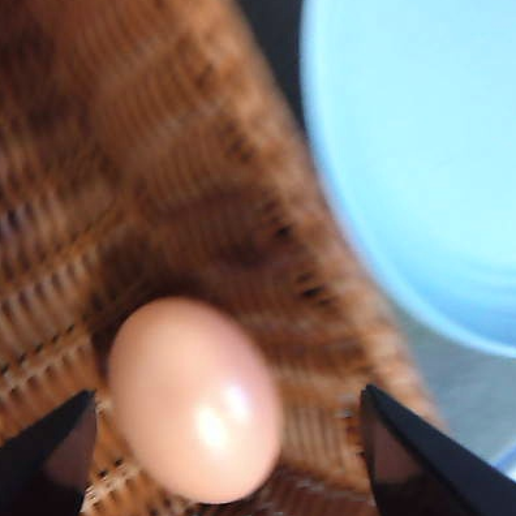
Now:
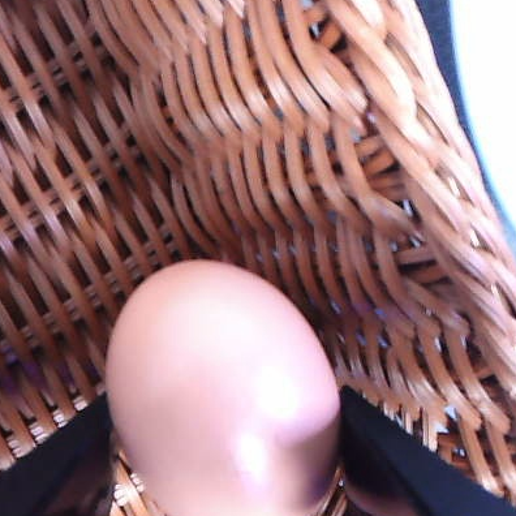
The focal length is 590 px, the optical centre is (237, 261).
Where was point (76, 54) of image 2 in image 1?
[81, 157]
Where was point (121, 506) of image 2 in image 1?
[110, 493]
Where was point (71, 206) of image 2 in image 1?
[76, 261]
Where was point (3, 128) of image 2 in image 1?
[29, 207]
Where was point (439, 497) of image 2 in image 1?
on the gripper
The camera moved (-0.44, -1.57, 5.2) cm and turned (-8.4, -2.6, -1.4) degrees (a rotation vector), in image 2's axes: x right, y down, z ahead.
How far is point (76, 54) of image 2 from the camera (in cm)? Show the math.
Match in image 1: (81, 157)
Lens distortion: small
With the camera's turn undone = (81, 157) rotated by (8.4, 2.6, 1.4) degrees = (108, 63)
Parallax in x = 108 - 76 = 32 px
Pixels from centre = 108 - 237 = -129 px
Depth = (focal length · move right - pixels from centre · move ahead) / parallax = (590 · (-0.44) - (-129) · 5.2) / 32 = (-259.6 - (-670.8)) / 32 = 411.2 / 32 = 12.8 cm
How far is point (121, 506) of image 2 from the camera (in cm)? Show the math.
Match in image 1: (110, 493)
Lens distortion: small
With the camera's turn undone = (110, 493) rotated by (8.4, 2.6, 1.4) degrees = (138, 394)
Parallax in y = 394 - 506 = -112 px
Pixels from centre = 394 - 261 = 133 px
Depth = (focal length · move down - pixels from centre · move ahead) / parallax = (590 · (-1.57) - 133 · 5.2) / (-112) = (-926.3 - 691.6) / (-112) = -1617.9 / (-112) = 14.4 cm
